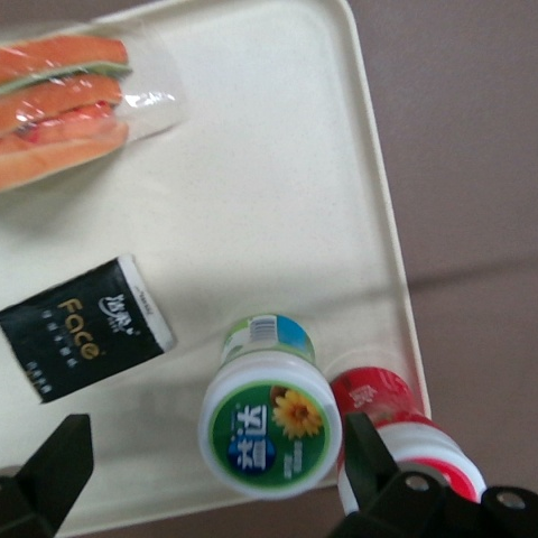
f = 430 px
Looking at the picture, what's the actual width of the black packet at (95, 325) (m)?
0.053 metres
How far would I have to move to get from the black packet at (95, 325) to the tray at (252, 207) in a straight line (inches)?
4.0 inches
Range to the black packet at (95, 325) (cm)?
21.6 centimetres
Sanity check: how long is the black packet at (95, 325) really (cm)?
7.5 centimetres
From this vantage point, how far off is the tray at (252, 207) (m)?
0.232 metres
